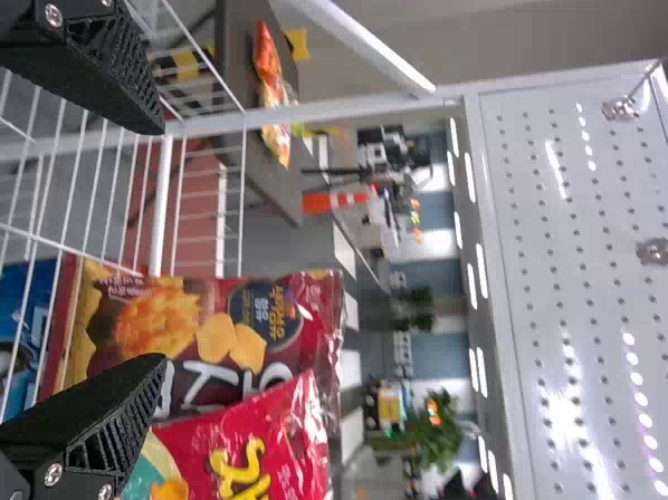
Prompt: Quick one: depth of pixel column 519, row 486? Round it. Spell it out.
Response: thirty-six centimetres

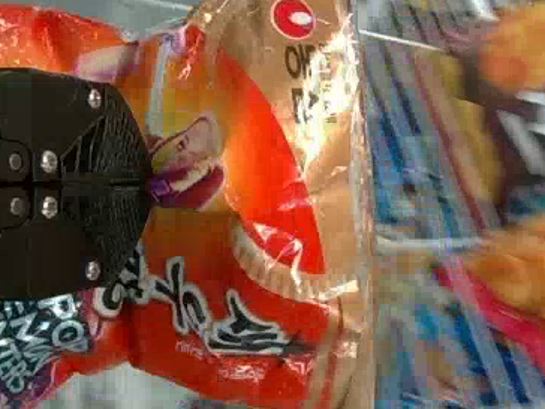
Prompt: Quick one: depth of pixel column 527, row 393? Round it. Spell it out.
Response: thirty-eight centimetres

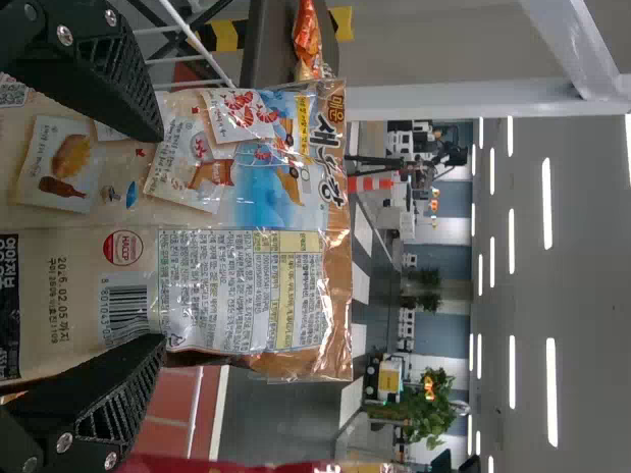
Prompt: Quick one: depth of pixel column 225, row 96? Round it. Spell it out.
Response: nineteen centimetres

